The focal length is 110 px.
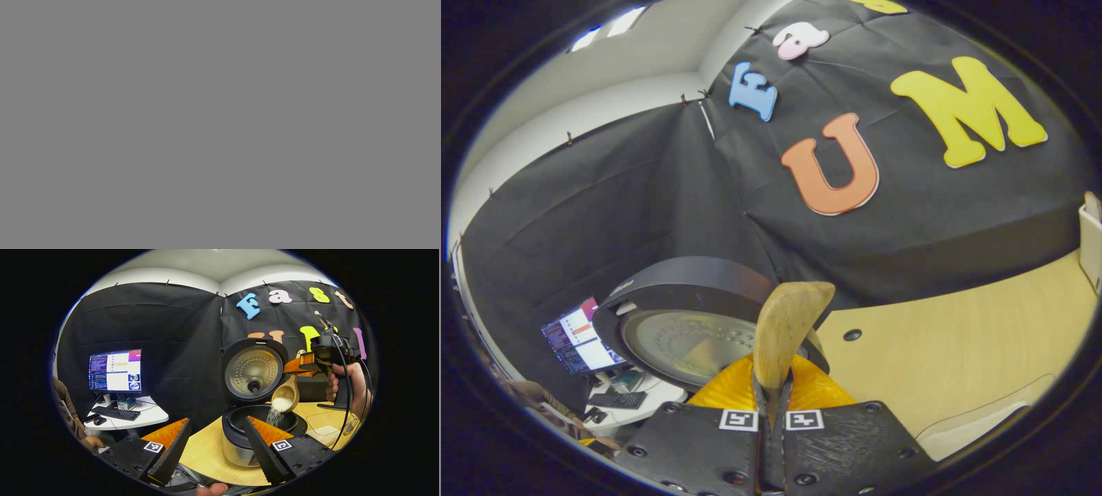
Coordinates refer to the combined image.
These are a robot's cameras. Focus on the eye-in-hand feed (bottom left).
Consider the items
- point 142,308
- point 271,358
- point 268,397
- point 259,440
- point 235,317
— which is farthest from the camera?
point 235,317

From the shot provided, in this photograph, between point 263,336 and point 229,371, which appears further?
point 263,336

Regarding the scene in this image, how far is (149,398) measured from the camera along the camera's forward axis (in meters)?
0.776

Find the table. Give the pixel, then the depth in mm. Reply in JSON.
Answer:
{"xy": [205, 451], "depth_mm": 277}

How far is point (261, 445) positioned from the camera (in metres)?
0.073

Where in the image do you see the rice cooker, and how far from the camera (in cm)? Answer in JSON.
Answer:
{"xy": [240, 441], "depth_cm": 19.6}

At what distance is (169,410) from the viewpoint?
2.796ft

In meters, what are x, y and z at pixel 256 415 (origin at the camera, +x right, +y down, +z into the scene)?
(0.133, 0.166, 0.339)

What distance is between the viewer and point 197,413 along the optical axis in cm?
95.8

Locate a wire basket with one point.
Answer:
(350, 423)

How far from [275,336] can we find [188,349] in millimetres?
733

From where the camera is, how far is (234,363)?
314 millimetres

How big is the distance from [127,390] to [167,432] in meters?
0.614

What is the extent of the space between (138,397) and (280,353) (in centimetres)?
99.0

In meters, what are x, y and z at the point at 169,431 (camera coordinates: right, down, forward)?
(-0.054, 0.073, 0.098)

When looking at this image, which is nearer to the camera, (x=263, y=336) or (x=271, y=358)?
(x=271, y=358)

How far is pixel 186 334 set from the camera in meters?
0.866

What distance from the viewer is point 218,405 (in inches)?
41.65

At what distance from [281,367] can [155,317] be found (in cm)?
94.5

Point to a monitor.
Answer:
[115,369]

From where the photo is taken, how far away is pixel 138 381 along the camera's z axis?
0.517m
